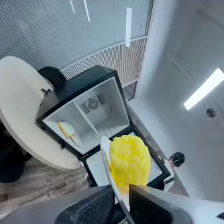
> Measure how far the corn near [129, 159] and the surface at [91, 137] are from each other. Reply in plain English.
Around 68 centimeters, point to point.
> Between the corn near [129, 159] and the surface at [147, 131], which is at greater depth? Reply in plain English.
The surface at [147, 131], I'd say.
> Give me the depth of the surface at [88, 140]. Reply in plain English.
73 centimeters or so.
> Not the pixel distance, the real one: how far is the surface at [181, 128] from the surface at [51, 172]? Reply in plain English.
348 centimeters or so.
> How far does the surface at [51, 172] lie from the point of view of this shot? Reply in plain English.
It's about 113 centimeters away.
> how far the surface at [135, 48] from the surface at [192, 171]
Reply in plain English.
Close to 360 centimeters.
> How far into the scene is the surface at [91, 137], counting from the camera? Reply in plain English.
About 75 centimeters.
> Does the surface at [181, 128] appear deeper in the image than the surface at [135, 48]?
yep
